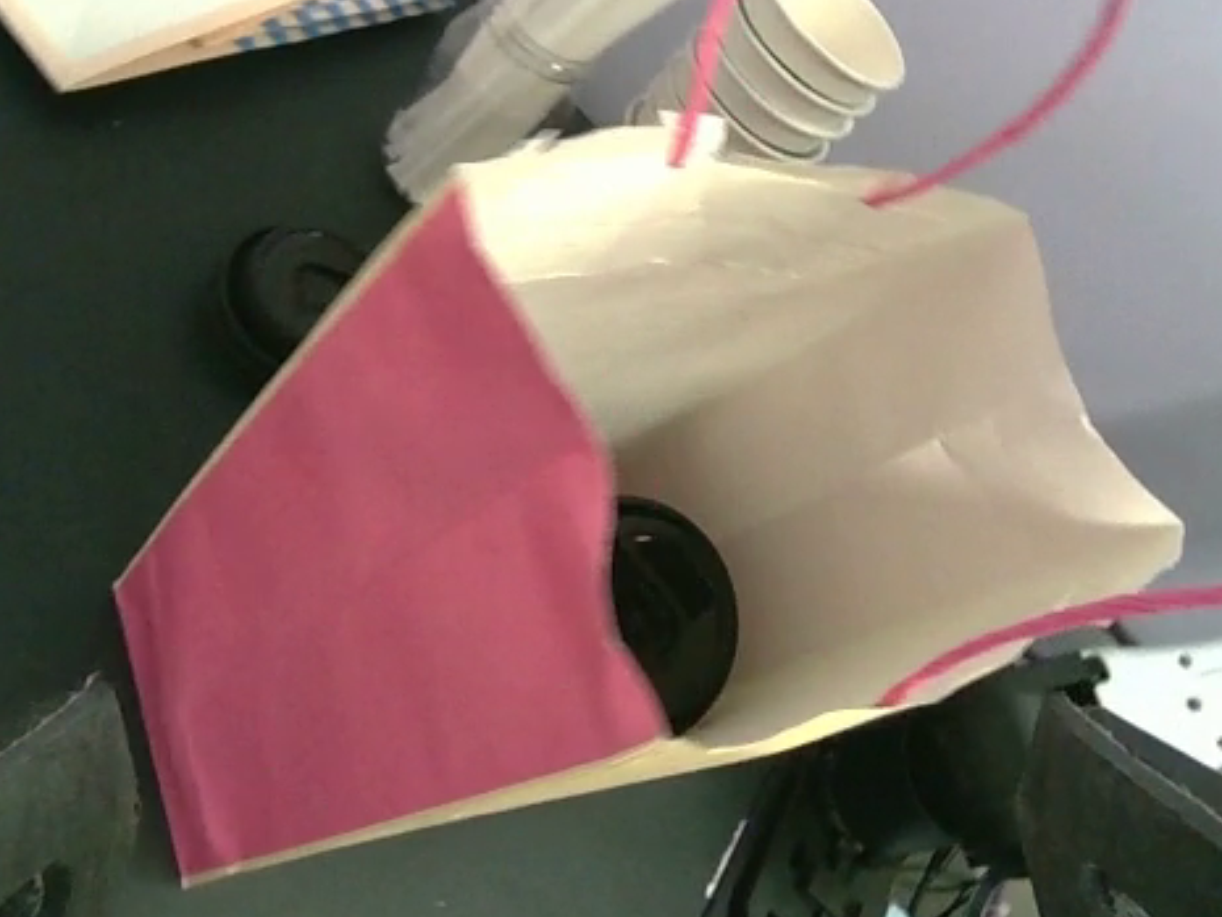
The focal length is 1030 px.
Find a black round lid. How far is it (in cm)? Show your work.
Position in the image: (671, 589)
Edges: (658, 502), (695, 722)
Apparent size = √((695 - 658)² + (722 - 502)²) = 223 px
Actual size ≈ 8.0 cm
Depth = focal length × actual size / apparent size = 1030 × 8.0 / 223 = 37.0 cm
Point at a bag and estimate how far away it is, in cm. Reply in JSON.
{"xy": [374, 645], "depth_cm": 23.4}
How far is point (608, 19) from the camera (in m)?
0.470
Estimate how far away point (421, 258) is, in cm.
20.4
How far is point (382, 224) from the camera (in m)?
0.545
